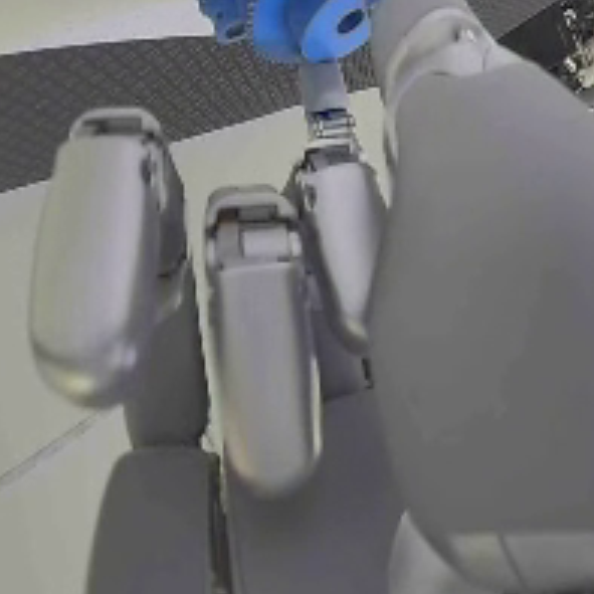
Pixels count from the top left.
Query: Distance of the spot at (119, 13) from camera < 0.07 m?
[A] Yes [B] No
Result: B
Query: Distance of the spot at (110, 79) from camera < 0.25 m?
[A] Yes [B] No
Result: A
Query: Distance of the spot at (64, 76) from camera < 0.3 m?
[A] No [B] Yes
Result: B
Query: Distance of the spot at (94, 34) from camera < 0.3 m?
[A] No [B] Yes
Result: B
